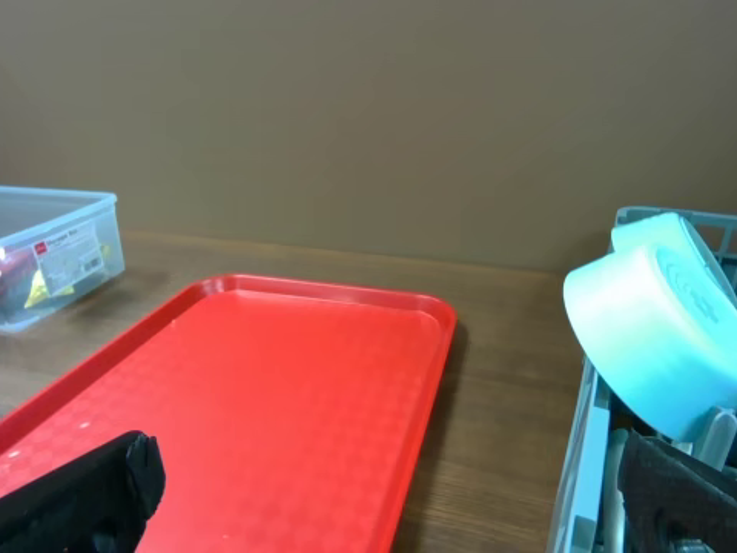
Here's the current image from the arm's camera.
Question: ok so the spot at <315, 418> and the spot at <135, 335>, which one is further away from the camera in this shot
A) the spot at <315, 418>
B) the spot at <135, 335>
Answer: B)

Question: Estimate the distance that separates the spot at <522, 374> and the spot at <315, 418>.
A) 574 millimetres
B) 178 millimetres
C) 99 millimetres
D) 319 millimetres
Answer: B)

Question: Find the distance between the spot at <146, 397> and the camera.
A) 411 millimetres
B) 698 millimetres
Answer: A)

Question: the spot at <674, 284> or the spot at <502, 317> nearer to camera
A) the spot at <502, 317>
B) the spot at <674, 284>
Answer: B)

